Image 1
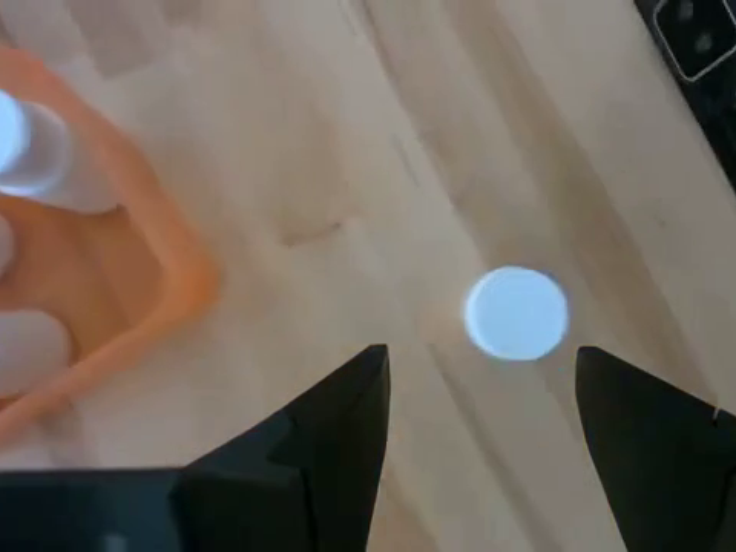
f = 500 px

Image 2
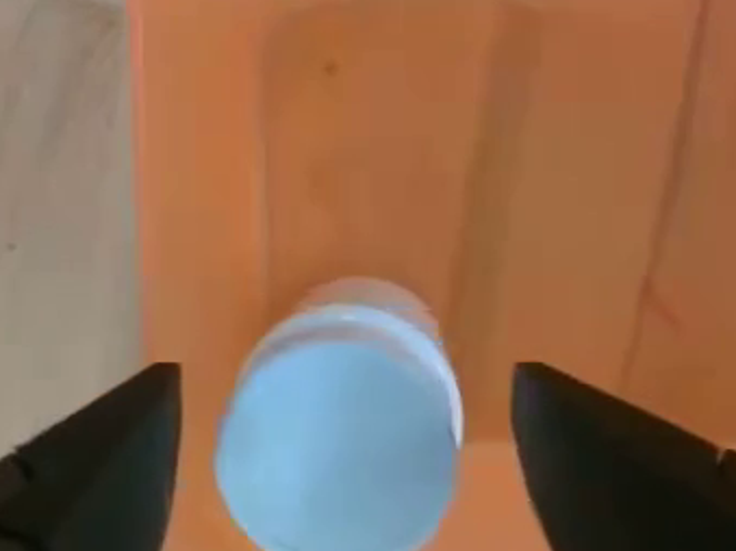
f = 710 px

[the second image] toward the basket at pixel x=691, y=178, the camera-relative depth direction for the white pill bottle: farther
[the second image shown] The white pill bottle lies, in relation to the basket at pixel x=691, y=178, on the left side of it in the image.
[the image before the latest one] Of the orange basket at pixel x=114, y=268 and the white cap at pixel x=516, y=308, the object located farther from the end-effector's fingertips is the orange basket.
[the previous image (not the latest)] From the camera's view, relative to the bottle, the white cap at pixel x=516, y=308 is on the right.
